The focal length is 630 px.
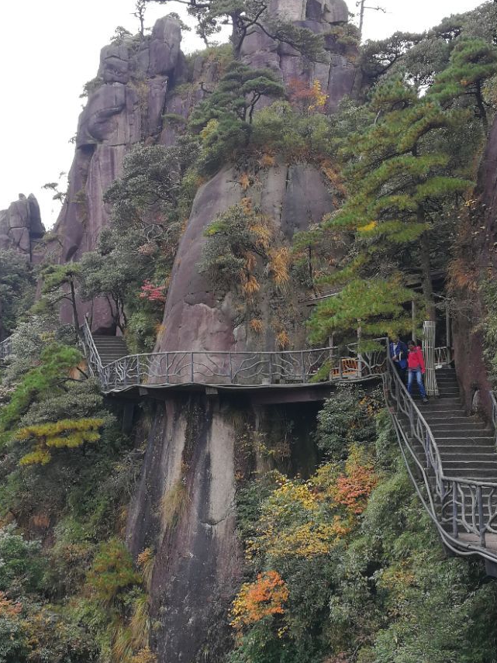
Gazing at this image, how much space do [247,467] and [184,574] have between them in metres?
2.86

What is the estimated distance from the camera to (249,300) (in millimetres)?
16532

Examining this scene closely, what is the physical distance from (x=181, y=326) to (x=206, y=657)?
810 cm

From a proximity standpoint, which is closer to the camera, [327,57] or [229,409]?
[229,409]

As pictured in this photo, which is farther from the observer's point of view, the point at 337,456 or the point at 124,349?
the point at 124,349

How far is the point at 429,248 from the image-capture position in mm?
14747

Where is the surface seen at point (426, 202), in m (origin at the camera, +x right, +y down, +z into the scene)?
(3.77, -2.73, 13.89)

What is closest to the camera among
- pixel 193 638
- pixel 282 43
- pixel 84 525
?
pixel 193 638

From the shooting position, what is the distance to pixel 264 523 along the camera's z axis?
12.9 m

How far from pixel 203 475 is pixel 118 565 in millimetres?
3170

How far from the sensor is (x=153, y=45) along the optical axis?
3529cm

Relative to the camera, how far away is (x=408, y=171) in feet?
42.0

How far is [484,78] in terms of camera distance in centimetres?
1448

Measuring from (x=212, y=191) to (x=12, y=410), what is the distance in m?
8.87

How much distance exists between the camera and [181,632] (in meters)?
13.4

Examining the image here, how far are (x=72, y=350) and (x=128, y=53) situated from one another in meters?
23.9

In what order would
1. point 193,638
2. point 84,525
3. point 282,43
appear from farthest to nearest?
1. point 282,43
2. point 84,525
3. point 193,638

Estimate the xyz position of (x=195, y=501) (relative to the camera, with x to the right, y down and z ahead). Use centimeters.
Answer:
(-129, 408, 1480)

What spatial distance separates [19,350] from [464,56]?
20.0m

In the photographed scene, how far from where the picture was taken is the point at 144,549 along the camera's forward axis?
50.8ft

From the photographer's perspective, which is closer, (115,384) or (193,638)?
(193,638)

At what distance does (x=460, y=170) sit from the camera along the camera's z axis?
14.1 m

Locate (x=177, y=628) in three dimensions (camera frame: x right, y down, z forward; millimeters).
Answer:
(-1581, 6595, 13517)
